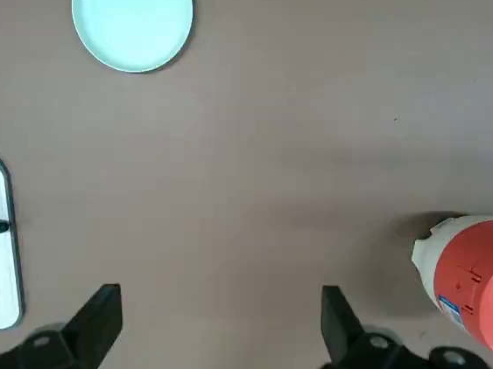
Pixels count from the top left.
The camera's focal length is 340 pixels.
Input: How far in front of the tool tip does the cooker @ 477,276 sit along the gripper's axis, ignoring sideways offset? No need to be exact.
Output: 27 centimetres
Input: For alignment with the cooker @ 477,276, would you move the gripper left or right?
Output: right
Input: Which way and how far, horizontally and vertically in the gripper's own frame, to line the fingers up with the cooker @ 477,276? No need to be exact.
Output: 31 centimetres to the right; 11 centimetres down
